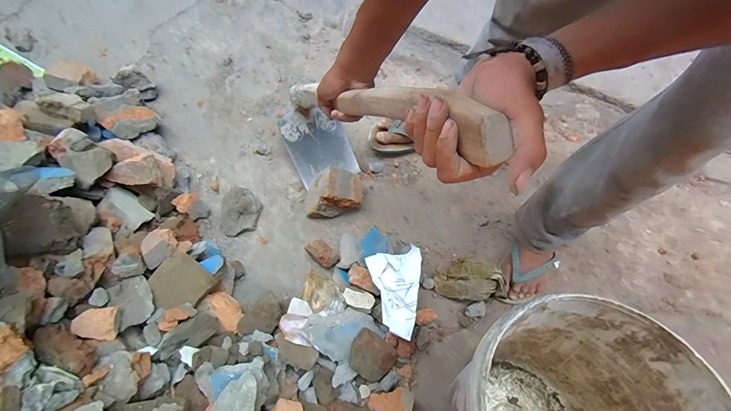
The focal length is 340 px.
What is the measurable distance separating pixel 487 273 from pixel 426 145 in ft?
1.79

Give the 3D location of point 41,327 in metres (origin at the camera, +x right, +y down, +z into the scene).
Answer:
(-0.514, 0.194, 0.539)

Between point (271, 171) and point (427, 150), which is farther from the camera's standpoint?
point (271, 171)

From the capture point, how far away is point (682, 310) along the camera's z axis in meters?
0.80

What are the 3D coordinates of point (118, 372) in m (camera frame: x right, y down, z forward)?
(-0.381, 0.257, 0.525)

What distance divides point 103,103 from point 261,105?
1.310 feet

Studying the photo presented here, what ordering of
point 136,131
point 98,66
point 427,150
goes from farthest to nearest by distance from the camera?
point 98,66 → point 136,131 → point 427,150

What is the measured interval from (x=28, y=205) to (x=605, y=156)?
3.191 ft

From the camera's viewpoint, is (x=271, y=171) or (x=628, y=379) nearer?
(x=628, y=379)

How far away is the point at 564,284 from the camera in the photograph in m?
0.82

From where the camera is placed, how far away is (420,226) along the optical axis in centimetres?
89.2

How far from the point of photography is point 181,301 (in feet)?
2.20

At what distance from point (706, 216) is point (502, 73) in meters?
1.03

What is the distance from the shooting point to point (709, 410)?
429 mm

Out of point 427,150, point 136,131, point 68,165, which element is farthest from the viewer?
point 136,131

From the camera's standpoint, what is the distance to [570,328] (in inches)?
22.11

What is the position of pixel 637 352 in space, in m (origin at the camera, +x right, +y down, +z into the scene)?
(0.402, 0.217, 0.503)

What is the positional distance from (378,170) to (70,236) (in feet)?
2.28

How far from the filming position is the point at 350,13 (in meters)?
1.15

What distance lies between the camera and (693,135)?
40.0 cm

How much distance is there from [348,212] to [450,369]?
0.44 meters

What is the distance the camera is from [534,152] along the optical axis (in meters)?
0.23
